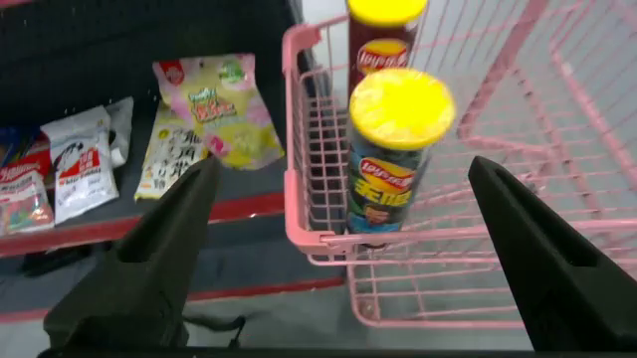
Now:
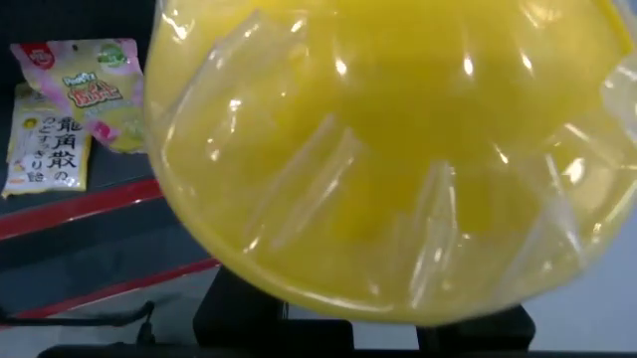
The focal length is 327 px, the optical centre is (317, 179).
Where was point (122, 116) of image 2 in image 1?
[235, 132]
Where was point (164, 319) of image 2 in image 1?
[251, 338]
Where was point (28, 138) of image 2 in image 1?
[160, 147]
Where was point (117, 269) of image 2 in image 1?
[219, 276]
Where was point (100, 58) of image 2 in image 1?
[221, 74]
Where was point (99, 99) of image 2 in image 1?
[216, 115]
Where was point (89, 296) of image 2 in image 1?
[193, 296]
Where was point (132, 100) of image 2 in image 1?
[246, 117]
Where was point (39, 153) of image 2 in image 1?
[165, 162]
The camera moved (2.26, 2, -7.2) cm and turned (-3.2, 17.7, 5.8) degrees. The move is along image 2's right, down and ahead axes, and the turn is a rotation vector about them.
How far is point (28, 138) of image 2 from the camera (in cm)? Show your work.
In image 1: (160, 147)
Lens distortion: small
Corrected for the turn = (160, 147) rotated by (3.2, -17.7, -5.8) degrees = (2, 144)
Disparity in x = 2 - 28 = -26 px
Pixels from centre = 2 - 317 = -315 px
Depth = (focal length * move right - pixels from centre * move ahead) / disparity = (327 * 2.26 - (-315) * (-7.2)) / (-26) = (739.02 - 2268) / (-26) = -1528.98 / (-26) = 58.8 cm
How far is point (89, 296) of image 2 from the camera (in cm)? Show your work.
In image 1: (193, 296)
Lens distortion: small
Corrected for the turn = (193, 296) rotated by (3.2, -17.7, -5.8) degrees = (77, 314)
Disparity in y = 314 - 296 = 18 px
Pixels from centre = 314 - 179 = 135 px
Depth = (focal length * move down - pixels from centre * move ahead) / disparity = (327 * 2 - 135 * (-7.2)) / 18 = (654 - (-972)) / 18 = 1626 / 18 = 90.3 cm
